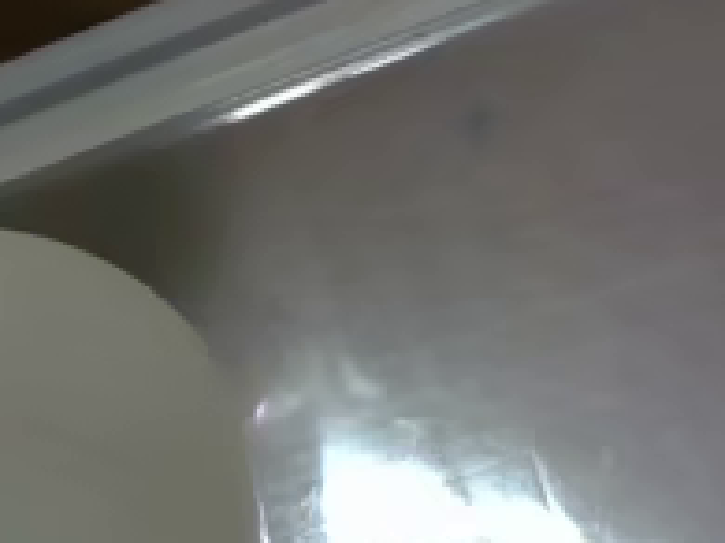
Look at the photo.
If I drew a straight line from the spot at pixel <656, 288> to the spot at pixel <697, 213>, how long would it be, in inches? 0.4 inches or so.
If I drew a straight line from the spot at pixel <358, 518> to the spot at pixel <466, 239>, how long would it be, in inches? 1.7 inches or so.
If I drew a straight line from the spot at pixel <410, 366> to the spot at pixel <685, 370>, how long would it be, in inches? 1.5 inches or so.
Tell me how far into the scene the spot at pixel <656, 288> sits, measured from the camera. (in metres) It's roughly 0.170 metres from the lens.
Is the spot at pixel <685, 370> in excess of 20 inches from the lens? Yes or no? No.
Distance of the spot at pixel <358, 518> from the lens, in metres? Estimated at 0.176 metres.
